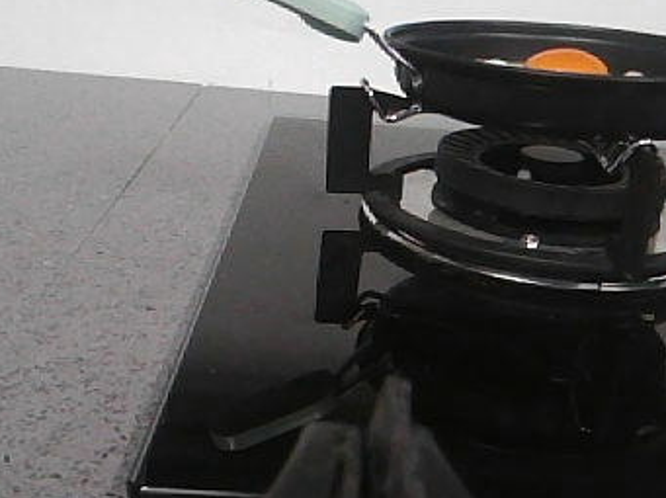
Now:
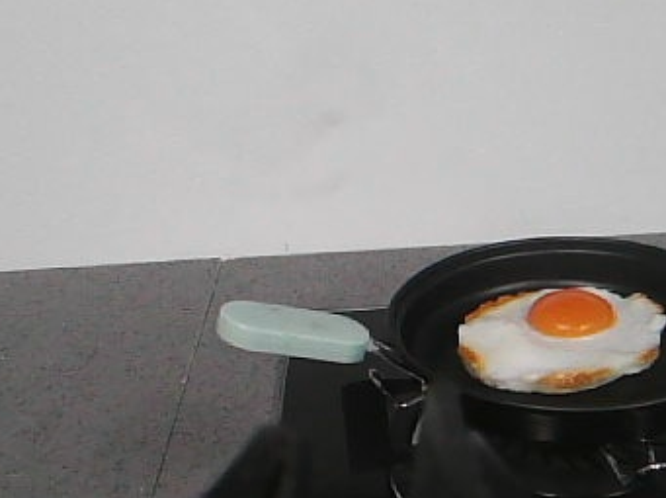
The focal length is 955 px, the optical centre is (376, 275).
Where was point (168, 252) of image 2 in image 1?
[150, 69]
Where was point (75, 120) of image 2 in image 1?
out of view
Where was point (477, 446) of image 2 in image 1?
on the gripper
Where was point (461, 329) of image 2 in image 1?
hidden
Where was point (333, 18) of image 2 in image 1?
out of view
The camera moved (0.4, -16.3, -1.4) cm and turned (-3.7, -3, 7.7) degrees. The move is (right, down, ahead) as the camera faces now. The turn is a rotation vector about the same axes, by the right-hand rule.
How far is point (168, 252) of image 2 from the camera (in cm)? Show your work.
Match in image 1: (150, 69)
Lens distortion: small
With the camera's turn undone = (150, 69) rotated by (3.7, 3, -7.7) degrees = (169, 36)
Disparity in y = 36 - 252 = -216 px
Pixels from centre = 36 - 275 = -239 px
Depth = (focal length · move down - pixels from centre · move ahead) / disparity = (955 · (-16.3) - (-239) · (-1.4)) / (-216) = (-15566.5 - 334.6) / (-216) = -15901.1 / (-216) = 73.6 cm
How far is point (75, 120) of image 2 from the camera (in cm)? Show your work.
Match in image 1: out of view, so can't triangulate
Estimated depth ≈ 68.0 cm
